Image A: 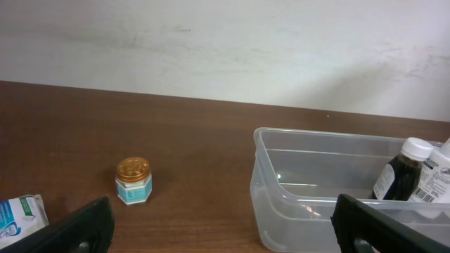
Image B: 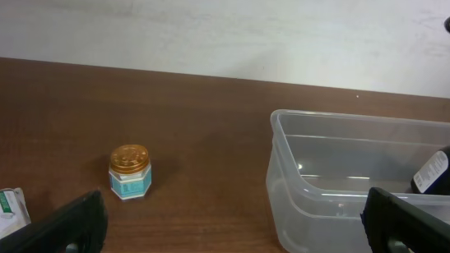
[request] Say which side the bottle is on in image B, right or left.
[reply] right
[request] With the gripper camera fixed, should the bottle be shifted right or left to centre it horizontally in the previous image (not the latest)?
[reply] left
